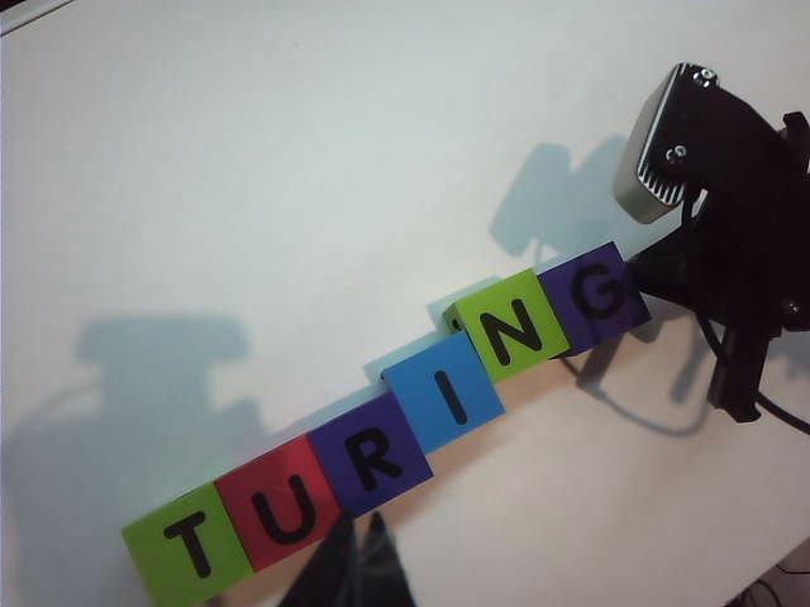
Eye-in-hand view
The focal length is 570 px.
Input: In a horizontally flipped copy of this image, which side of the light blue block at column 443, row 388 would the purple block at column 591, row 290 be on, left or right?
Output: Left.
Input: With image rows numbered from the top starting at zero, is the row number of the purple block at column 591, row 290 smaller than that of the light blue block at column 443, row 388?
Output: Yes.
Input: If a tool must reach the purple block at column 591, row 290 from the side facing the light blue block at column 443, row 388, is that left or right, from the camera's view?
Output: Left.
